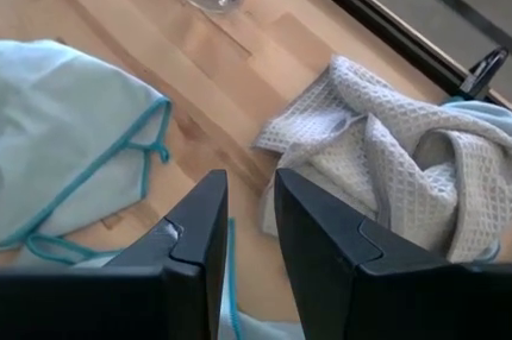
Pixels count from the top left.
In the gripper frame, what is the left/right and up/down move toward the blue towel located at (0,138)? left by 196 mm, then down by 67 mm
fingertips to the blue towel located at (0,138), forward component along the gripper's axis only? roughly 198 mm
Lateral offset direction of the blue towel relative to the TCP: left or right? left
